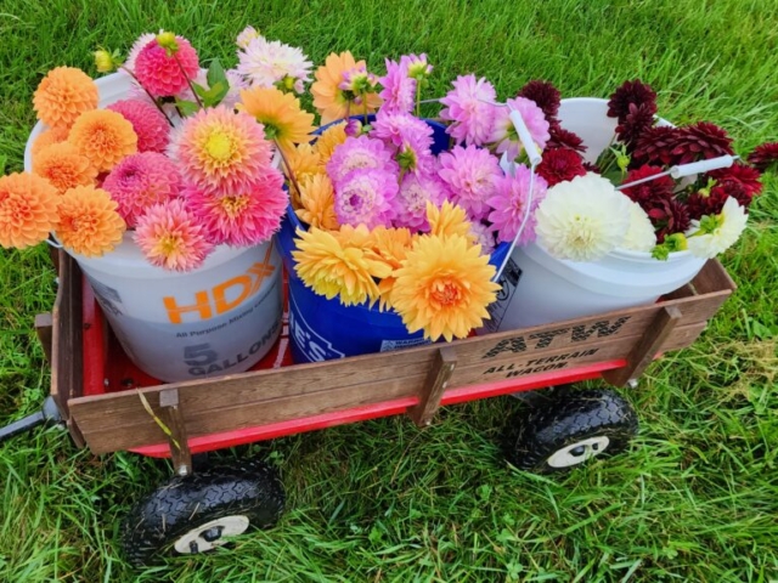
**Question:** Please check if the yellow dahlia at (444, 287)'s width goes beyond 0.2 m. True or false?
**Answer:** false

**Question:** How long is the wooden slat side panel at (326, 402), measured along its longest visible side?
**Answer:** about 0.77 m

**Question:** Quick one: depth of the bouquet of flowers at (409, 193)?
**Answer:** about 1.28 m

**Question:** Confirm or deny: the bouquet of flowers at (409, 193) is wider than 0.2 m. True or false?
**Answer:** true

**Question:** Decide: the white plastic bucket at (185, 301) or the black rubber tire at (201, 508), larger in actual size.
**Answer:** the white plastic bucket

**Question:** What is the distance between the camera and the black rubber tire at (201, 508)?
**Answer:** about 1.39 m

